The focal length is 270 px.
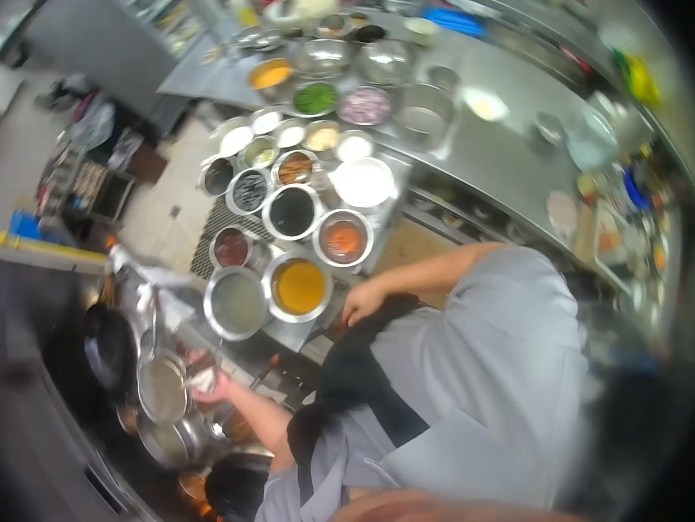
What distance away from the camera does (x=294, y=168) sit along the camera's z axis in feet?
2.665

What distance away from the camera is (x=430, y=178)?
100.3 cm

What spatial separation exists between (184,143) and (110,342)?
5.426 feet

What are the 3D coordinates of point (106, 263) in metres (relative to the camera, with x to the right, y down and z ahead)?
(-1.137, 0.028, 0.885)

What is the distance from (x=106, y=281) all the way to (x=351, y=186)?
1235 mm

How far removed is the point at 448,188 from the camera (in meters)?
1.006

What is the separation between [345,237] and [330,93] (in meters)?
0.482

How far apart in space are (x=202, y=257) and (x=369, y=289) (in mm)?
1507

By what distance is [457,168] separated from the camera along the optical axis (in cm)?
75.1

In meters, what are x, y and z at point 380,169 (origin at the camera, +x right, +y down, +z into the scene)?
(0.094, -0.247, 0.695)

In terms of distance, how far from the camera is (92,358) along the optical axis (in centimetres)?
81.7

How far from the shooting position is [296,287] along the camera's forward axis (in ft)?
3.319

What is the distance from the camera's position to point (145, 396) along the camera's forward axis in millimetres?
662

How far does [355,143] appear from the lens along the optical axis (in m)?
0.762

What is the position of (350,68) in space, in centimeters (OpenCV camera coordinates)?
(3.0, -68.1, 77.1)

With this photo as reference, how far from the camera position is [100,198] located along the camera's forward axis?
1337 mm

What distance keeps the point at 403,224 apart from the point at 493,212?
2.745 feet

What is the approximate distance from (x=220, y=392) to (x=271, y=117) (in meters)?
0.886
